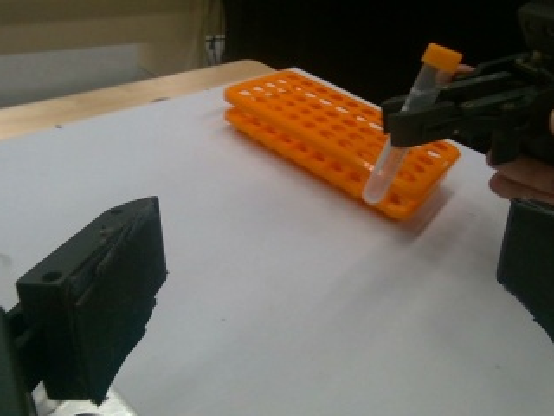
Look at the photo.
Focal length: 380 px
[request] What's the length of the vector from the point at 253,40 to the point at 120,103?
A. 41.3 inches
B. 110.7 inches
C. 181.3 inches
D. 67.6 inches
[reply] A
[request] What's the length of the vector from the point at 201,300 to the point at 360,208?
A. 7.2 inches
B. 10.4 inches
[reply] A
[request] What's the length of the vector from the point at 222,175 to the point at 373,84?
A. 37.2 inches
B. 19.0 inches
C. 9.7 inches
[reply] A
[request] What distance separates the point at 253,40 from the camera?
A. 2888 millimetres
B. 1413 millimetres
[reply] B
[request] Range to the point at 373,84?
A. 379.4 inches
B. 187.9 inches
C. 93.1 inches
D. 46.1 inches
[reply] D
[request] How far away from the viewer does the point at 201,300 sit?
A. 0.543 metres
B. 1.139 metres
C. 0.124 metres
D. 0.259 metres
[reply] D
